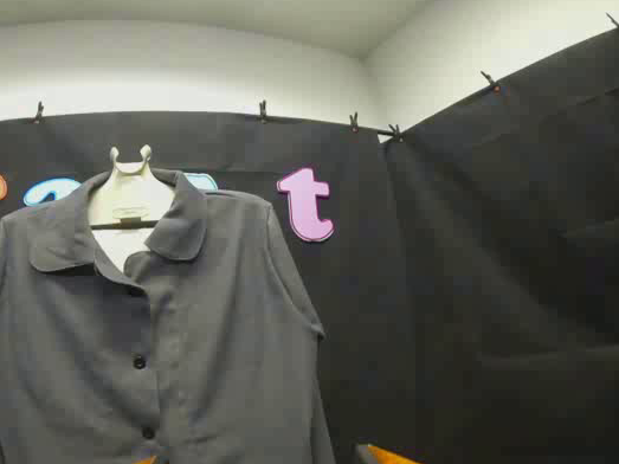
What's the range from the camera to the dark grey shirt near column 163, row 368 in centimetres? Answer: 40.7
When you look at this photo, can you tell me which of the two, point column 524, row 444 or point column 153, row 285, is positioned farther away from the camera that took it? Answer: point column 524, row 444
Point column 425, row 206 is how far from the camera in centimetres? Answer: 153.4
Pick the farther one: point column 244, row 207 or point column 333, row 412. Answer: point column 333, row 412
